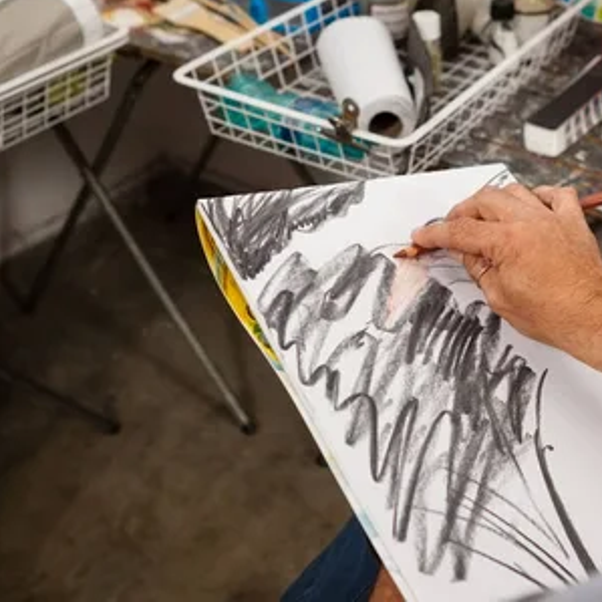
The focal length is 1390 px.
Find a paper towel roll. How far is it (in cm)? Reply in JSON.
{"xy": [367, 75], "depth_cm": 143.4}
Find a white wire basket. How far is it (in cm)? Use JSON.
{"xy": [305, 77], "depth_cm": 160.3}
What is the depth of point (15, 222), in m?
2.123
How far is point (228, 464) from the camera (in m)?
1.824
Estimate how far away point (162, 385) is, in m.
1.946
